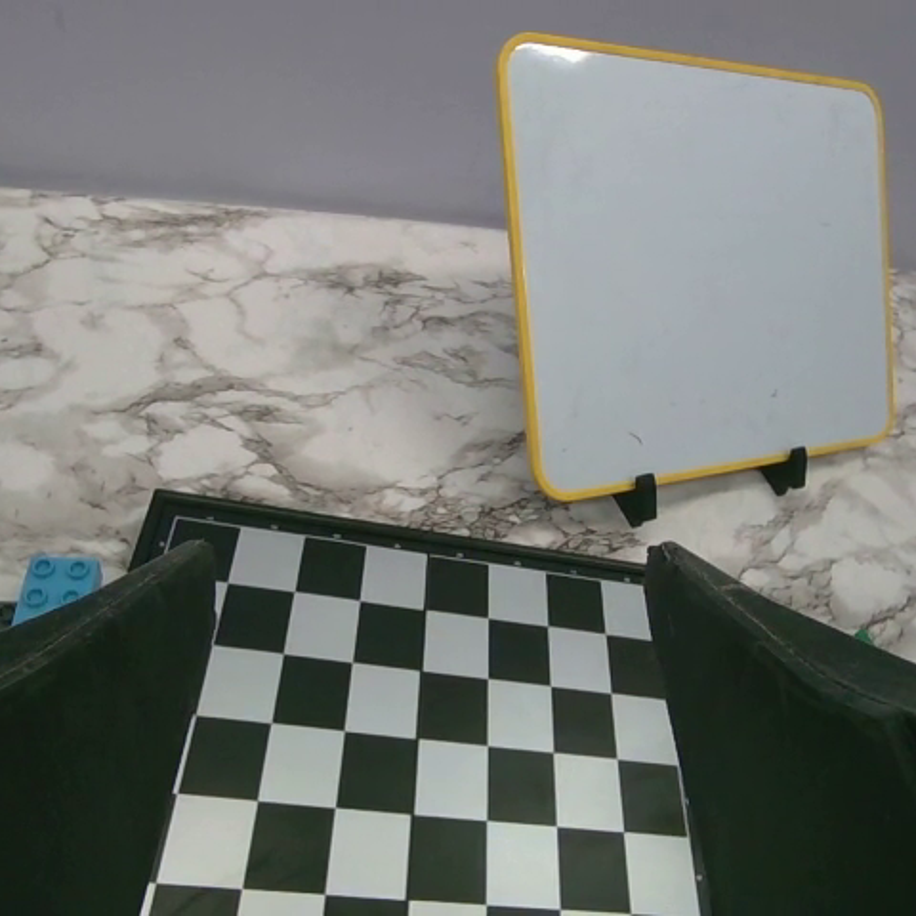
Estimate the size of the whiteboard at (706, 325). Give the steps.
Physical span ≈ 27.5 cm
Opposite edges: (686, 59), (718, 472)
Span in pixels = sqrt((718 - 686)^2 + (472 - 59)^2) = 414 px
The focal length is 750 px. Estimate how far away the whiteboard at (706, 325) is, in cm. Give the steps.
Distance = focal length * physical span / span in pixels = 750 * 27.5 / 414 = 49.8 cm
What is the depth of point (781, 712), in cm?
8.6
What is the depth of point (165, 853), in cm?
31.9
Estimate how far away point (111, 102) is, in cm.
53.6
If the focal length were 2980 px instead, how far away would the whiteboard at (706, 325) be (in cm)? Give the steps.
Distance = focal length * physical span / span in pixels = 2980 * 27.5 / 414 = 197.9 cm
